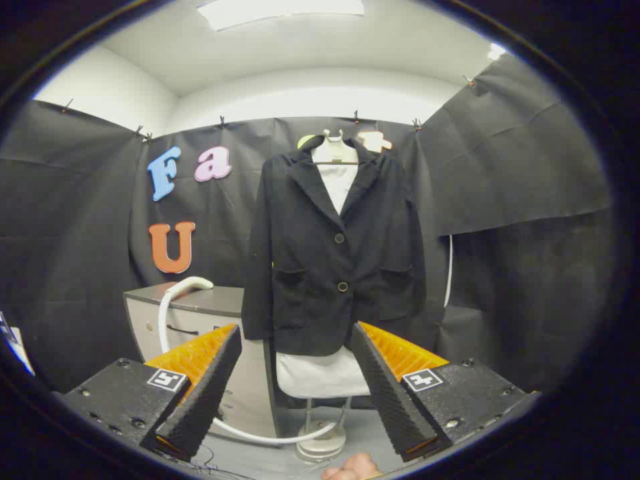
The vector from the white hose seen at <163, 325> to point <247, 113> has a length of 1512 millimeters.
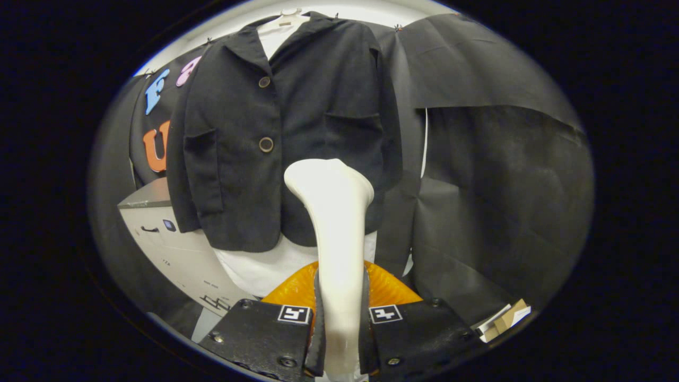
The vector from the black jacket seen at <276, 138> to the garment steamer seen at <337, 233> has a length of 212 millimeters.
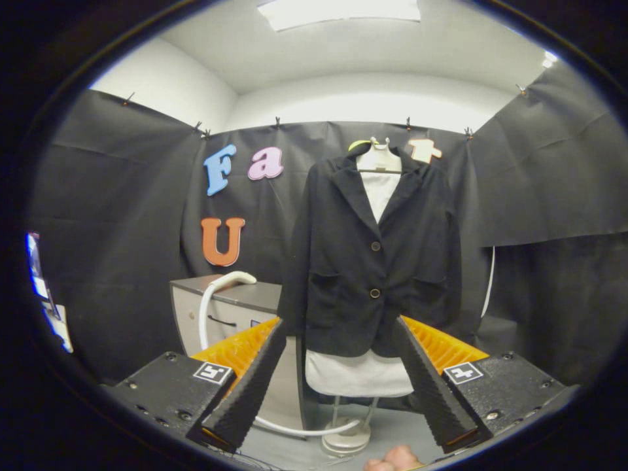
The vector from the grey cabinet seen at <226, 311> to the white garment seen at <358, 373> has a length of 437 millimeters.
